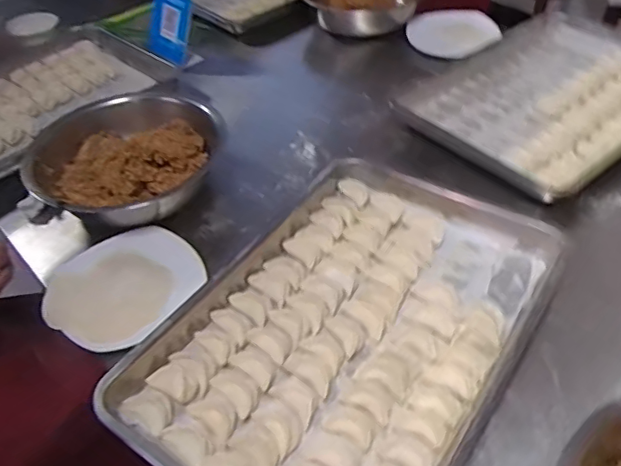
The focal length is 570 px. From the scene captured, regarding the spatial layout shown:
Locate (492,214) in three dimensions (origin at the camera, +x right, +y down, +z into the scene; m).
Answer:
(0.251, -0.026, 0.781)

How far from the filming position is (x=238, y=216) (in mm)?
884

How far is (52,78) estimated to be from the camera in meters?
1.081

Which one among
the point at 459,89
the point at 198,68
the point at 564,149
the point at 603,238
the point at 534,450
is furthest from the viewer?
the point at 198,68

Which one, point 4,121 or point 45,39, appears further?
point 45,39

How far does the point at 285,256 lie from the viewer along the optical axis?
0.737 meters

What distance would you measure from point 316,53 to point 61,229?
26.93 inches

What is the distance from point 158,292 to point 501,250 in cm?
45.4

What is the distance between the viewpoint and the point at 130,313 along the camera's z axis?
741 mm

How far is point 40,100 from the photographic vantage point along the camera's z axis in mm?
1057

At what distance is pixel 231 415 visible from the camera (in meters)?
0.607

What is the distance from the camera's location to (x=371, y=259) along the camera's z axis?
2.399ft

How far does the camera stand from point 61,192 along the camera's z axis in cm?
85.7

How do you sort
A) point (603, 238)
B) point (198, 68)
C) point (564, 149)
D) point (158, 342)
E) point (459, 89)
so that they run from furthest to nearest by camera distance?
point (198, 68), point (459, 89), point (564, 149), point (603, 238), point (158, 342)

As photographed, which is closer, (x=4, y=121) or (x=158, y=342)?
(x=158, y=342)

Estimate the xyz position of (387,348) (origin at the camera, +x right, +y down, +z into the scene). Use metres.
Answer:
(0.087, 0.130, 0.639)

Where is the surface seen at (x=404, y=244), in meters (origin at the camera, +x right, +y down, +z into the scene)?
(0.125, 0.015, 0.753)

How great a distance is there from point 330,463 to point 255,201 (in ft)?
1.442

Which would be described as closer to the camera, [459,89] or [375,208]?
[375,208]

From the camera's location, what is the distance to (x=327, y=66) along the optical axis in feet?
4.094

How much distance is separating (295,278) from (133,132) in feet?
1.320

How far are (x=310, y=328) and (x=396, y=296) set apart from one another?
0.112 meters

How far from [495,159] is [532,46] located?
0.381 m
